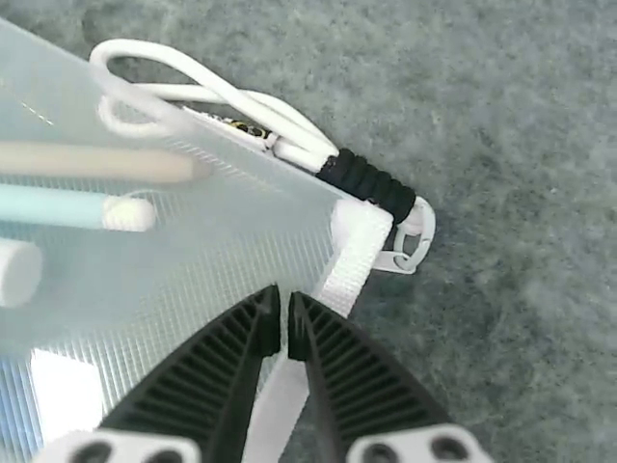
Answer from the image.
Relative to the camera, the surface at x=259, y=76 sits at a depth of 0.166 m.
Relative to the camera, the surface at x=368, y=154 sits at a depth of 0.161 m.
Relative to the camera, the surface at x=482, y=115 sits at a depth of 0.168 m.
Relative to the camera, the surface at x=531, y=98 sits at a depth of 0.171 m.
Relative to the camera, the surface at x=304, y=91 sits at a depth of 0.166 m.
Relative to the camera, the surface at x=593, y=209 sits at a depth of 0.161 m.
